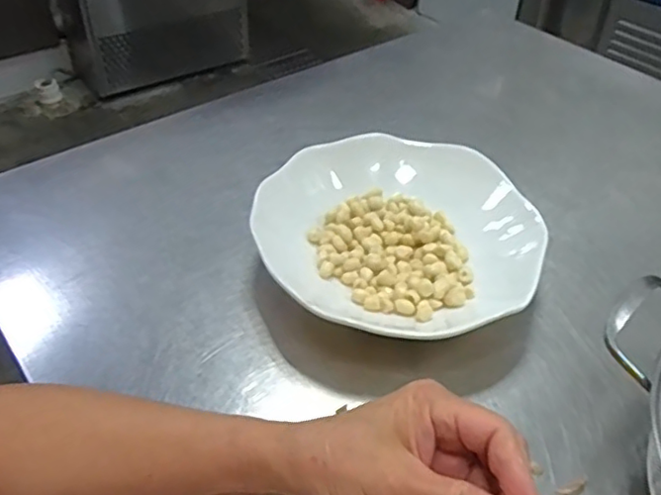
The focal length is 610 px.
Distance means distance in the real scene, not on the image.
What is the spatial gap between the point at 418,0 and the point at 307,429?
8.944 feet

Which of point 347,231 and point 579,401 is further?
point 347,231

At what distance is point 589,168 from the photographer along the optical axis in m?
0.624

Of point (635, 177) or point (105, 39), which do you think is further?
point (105, 39)

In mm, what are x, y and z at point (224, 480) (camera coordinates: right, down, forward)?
(-55, 121, 318)

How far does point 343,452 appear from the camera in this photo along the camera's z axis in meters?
0.294

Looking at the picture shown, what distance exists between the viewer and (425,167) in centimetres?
55.4

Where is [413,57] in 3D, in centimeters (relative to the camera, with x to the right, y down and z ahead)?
(10.5, -24.2, 78.3)

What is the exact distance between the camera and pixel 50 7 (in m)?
1.936

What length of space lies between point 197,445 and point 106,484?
0.181ft

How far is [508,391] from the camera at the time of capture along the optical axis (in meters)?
0.432

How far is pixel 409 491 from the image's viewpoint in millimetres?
282

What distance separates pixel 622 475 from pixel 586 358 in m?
0.098

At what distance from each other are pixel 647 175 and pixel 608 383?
27.4 centimetres

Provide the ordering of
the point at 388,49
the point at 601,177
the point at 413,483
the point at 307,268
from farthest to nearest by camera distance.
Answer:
the point at 388,49
the point at 601,177
the point at 307,268
the point at 413,483

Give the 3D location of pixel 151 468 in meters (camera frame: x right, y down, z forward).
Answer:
(-0.094, 0.117, 0.324)

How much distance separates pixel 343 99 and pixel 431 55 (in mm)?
155

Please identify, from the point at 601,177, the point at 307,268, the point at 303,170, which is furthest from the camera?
the point at 601,177

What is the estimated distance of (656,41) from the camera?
61.63 inches

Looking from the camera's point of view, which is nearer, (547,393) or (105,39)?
(547,393)

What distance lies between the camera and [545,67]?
2.473ft

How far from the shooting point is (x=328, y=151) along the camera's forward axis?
0.549 meters

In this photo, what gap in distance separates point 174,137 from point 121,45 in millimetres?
1652
